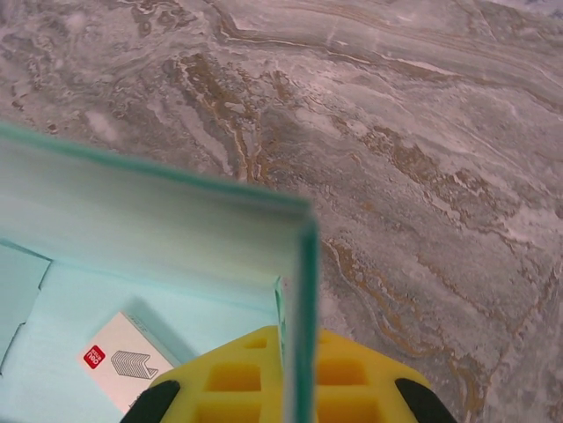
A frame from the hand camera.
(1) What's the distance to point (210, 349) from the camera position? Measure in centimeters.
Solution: 18.6
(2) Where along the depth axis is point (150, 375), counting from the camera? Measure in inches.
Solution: 6.5
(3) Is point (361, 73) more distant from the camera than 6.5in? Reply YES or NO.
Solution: YES
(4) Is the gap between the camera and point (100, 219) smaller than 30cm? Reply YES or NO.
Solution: YES
